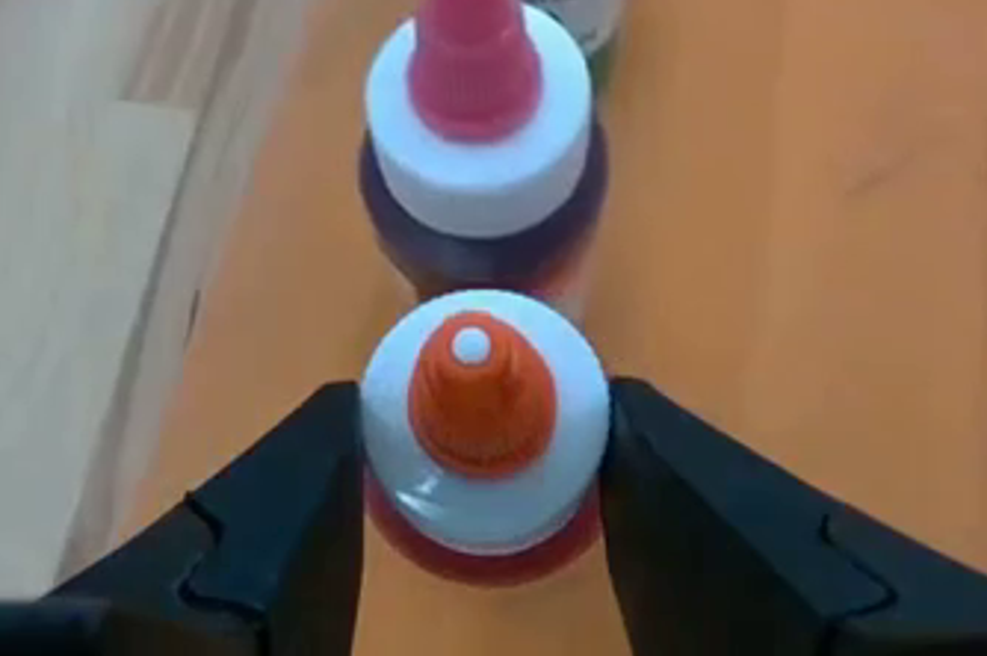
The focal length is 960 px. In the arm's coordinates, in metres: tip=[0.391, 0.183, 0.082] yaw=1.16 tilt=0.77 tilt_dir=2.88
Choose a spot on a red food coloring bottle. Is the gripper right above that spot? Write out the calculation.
Red food coloring bottle: pixel (468, 409)
Spot straight below the gripper: (490, 430)
Error right in the picture ~ -0.001 m
Error up in the picture ~ -0.003 m
Picture right, in the arm's axes = (cos(yaw), sin(yaw)) = (cos(1.16), sin(1.16)) = (0.399, 0.917)
Picture up, in the arm's axes = (-sin(yaw), cos(yaw)) = (-0.917, 0.399)
Move = error right * picture right + error up * picture up = -0.001 * (0.399, 0.917) + (-0.003) * (-0.917, 0.399) = (0.002, -0.002) m
Goal = tip + move = (0.391, 0.183) + (0.002, -0.002) = (0.393, 0.181) m
Length of the move = sqrt(0.002**2 + (-0.002)**2) = 0.003 m
Lined up (within 0.02 m)? 0.003 < 0.02, so yes
